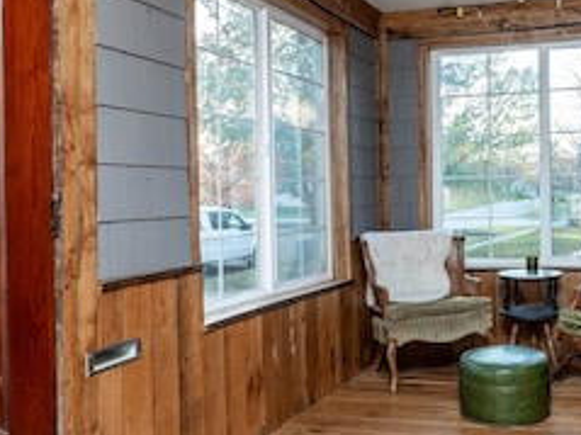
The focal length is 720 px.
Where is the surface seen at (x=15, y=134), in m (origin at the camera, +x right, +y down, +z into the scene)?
(-0.79, -0.25, 2.35)

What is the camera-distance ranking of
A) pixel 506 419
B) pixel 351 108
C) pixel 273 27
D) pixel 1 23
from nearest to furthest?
pixel 1 23 → pixel 506 419 → pixel 273 27 → pixel 351 108

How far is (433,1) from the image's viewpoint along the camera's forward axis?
4.83m

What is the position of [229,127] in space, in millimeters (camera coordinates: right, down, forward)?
(-266, -446, 3647)

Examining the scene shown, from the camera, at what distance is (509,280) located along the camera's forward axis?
452cm

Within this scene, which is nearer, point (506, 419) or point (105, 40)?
point (105, 40)

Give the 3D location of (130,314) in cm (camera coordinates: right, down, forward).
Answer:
(-54, 35, 277)

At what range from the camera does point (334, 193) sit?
4.67m

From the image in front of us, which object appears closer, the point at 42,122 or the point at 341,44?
the point at 42,122

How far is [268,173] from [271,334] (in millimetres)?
856

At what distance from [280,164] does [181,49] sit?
1129 mm

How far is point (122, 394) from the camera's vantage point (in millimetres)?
2736

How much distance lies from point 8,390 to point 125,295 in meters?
0.54

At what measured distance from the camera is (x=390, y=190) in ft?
17.5

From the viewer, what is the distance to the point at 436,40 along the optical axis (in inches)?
202

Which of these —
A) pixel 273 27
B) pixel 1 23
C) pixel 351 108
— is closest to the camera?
pixel 1 23

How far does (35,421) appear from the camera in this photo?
94.4 inches

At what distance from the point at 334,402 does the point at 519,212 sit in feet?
6.36

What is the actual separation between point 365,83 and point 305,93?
86 centimetres

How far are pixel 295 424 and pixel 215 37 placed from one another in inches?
77.6

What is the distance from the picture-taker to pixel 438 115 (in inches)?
205

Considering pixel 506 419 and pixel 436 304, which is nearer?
pixel 506 419

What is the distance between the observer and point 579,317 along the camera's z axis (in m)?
3.95
